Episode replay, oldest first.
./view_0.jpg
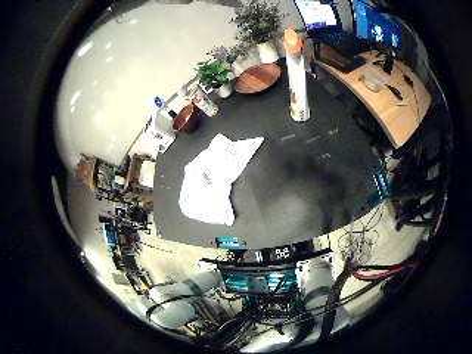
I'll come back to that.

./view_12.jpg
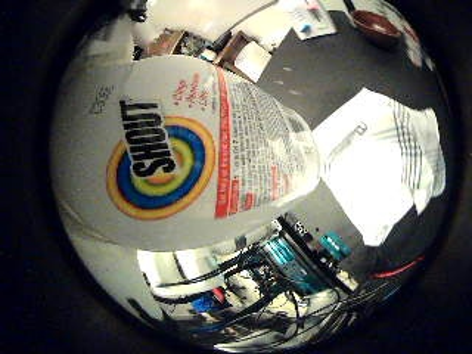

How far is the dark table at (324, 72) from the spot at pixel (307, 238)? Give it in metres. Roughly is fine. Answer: Approx. 0.53 meters.
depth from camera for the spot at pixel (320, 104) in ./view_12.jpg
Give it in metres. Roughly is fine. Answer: Approx. 0.26 meters.
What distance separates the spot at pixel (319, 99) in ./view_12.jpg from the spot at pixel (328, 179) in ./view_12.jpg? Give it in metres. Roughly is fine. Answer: Approx. 0.21 meters.
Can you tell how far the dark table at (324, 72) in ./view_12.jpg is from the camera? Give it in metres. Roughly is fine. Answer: Approx. 0.25 meters.
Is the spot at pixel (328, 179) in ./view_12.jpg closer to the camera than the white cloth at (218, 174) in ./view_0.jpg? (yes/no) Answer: Yes.
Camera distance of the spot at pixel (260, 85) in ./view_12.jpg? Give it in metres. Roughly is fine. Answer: Approx. 0.46 meters.
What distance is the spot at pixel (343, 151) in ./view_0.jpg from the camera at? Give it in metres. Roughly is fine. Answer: Approx. 0.28 meters.
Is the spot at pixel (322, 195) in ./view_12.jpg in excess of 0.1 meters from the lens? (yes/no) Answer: Yes.
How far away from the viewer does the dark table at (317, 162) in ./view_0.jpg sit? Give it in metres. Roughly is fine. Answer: Approx. 0.30 meters.
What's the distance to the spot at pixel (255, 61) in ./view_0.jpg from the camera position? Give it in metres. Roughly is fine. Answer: Approx. 0.62 meters.
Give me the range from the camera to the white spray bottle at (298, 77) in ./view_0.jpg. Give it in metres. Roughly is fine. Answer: Approx. 0.22 meters.
